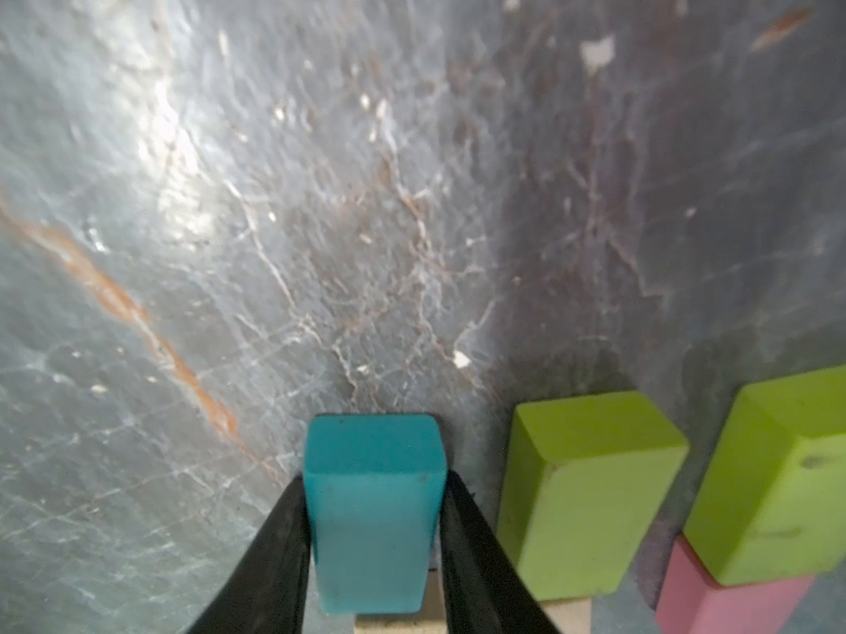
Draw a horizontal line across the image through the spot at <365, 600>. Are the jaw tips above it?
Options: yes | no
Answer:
yes
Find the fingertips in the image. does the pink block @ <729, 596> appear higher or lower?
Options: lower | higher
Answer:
lower
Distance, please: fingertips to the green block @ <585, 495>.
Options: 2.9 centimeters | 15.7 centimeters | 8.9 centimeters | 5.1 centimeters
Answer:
5.1 centimeters
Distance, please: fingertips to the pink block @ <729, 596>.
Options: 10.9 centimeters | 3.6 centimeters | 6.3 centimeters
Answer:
10.9 centimeters
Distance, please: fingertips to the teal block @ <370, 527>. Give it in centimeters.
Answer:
1.3 centimeters
